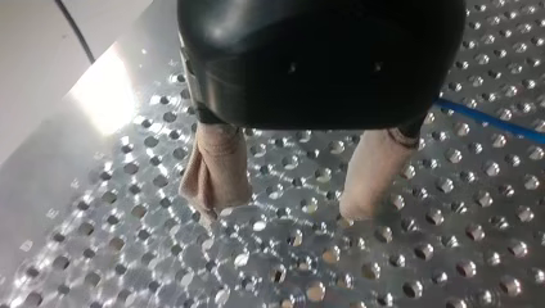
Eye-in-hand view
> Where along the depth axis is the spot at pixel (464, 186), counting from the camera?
20.7cm
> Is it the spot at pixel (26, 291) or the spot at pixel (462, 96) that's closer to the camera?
the spot at pixel (26, 291)
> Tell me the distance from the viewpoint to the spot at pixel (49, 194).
21.6cm
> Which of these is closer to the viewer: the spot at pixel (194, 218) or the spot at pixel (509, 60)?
the spot at pixel (194, 218)
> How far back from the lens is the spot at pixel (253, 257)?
19.4cm
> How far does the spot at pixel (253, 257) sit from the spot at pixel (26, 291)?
11.2cm
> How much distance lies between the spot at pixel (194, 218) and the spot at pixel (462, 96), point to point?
17.3cm
